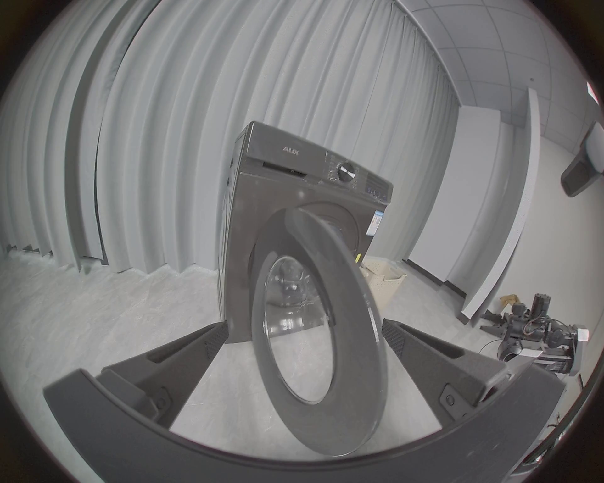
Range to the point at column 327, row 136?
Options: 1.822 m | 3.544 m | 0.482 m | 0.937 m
0.937 m
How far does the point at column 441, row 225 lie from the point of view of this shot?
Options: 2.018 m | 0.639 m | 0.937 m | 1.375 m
2.018 m
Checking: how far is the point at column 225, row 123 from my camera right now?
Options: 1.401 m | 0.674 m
0.674 m
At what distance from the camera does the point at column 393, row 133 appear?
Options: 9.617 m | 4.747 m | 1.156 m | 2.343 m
1.156 m
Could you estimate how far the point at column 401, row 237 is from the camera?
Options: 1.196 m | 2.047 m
2.047 m
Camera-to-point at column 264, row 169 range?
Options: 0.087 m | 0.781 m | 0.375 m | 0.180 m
0.375 m
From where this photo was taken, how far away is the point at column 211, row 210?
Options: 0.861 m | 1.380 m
0.861 m
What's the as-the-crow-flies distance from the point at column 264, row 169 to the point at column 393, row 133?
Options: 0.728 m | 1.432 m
1.432 m
